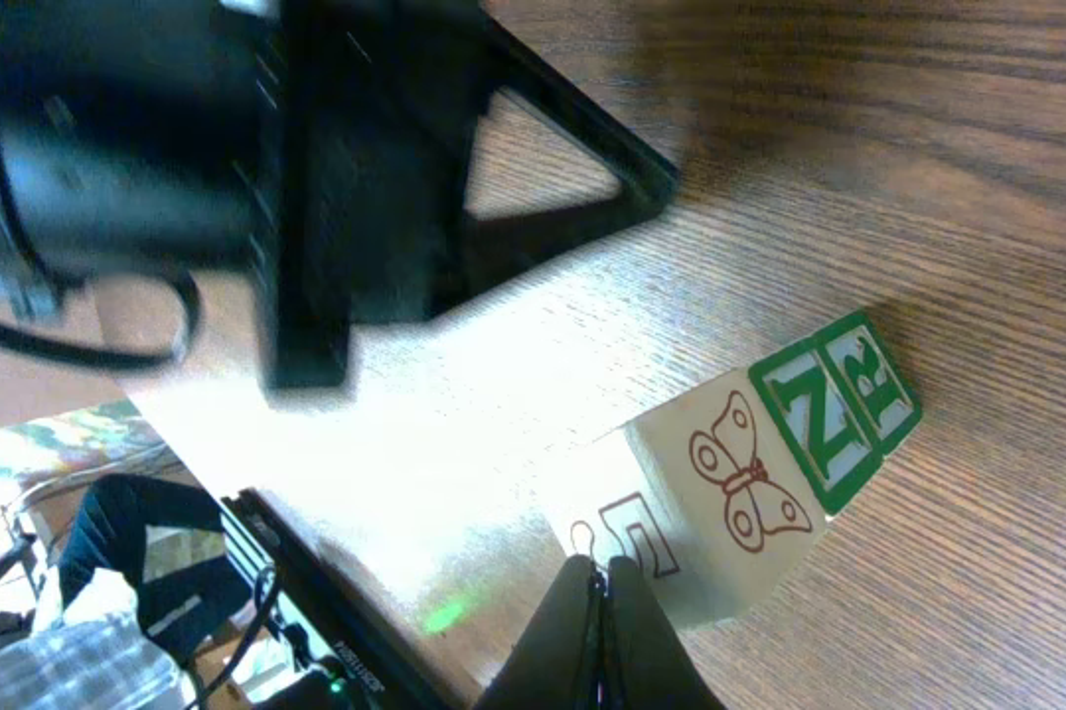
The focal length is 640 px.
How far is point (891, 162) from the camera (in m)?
0.142
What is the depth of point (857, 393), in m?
0.135
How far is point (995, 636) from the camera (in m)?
0.151
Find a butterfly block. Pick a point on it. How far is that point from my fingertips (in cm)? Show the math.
Where the fingertips would meet: pixel (596, 588), depth ≈ 9.5 cm
Butterfly block: pixel (707, 492), depth ≈ 9.7 cm
Ahead = object depth - fingertip depth = 9.7 - 9.5 = 0.2 cm
Right of the fingertips ≈ 1.7 cm
Down from the fingertips ≈ -1.4 cm
Straight-line distance = √(ahead² + right² + down²) = √(0.2² + 1.7² + (-1.4)²) = 2.2 cm
